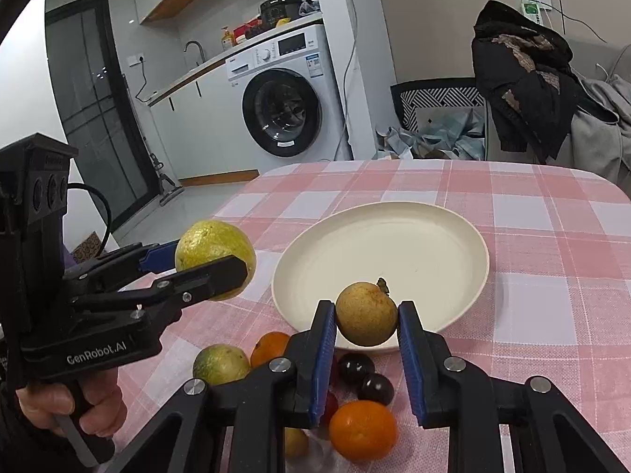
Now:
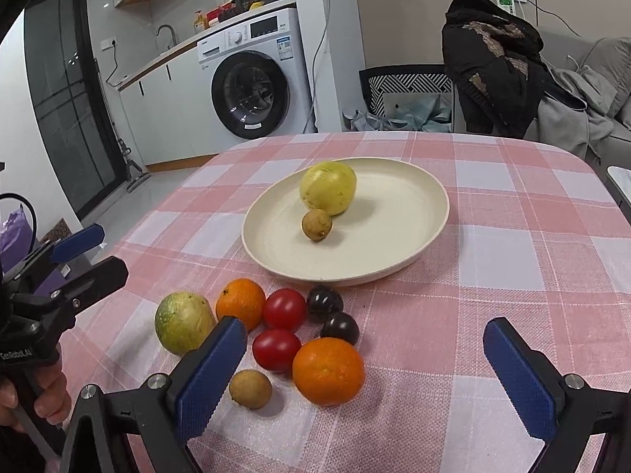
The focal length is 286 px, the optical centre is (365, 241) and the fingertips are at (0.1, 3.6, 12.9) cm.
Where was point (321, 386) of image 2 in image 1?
[356, 448]
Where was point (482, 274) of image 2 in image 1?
[517, 328]
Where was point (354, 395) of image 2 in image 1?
[386, 453]
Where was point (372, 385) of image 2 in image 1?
[403, 442]
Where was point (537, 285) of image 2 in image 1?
[570, 340]
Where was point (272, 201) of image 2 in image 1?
[305, 247]
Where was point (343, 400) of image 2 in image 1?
[376, 457]
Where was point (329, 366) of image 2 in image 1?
[364, 431]
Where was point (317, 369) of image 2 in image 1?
[353, 433]
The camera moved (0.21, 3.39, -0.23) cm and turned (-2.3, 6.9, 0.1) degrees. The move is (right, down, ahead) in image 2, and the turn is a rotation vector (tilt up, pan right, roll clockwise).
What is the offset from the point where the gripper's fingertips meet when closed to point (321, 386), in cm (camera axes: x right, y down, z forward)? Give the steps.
Same point in image 1: (356, 448)
Lens distortion: too large to triangulate
Estimated depth ~ 13.2 cm
Right of the camera ~ -2.2 cm
Down from the camera ~ 7.5 cm
Offset = (right, down, depth) - fingertips = (-2.2, 7.5, 13.2) - (0.1, 3.6, 12.9) = (-2.3, 3.9, 0.3) cm
Is that point where the fingertips would close? no
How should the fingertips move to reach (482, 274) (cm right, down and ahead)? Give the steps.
Same point in image 1: (517, 328)
Lens distortion: too large to triangulate
Estimated depth ~ 21.0 cm
Right of the camera ~ 9.1 cm
Down from the camera ~ 2.6 cm
Offset = (right, down, depth) - fingertips = (9.1, 2.6, 21.0) - (0.1, 3.6, 12.9) = (9.0, -1.0, 8.1) cm
Is that point where the fingertips would close? no
